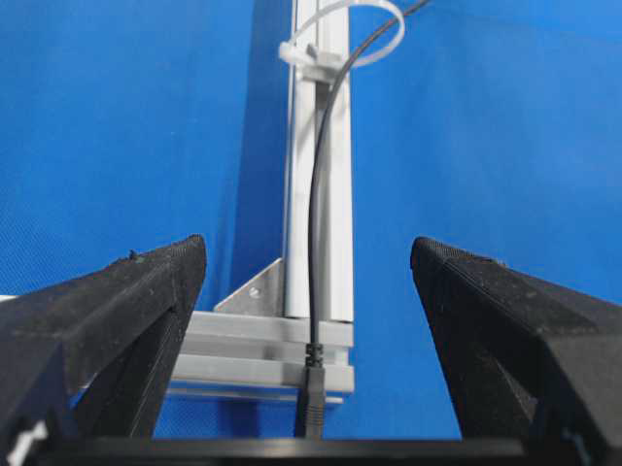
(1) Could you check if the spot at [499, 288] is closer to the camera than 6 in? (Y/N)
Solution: Y
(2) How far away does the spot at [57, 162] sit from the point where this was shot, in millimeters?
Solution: 307 mm
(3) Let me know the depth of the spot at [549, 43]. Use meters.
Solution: 0.425 m
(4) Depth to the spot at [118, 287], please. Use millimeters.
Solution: 104 mm
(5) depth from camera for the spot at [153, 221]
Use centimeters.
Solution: 30.1 cm
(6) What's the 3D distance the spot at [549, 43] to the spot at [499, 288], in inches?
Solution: 14.7 in
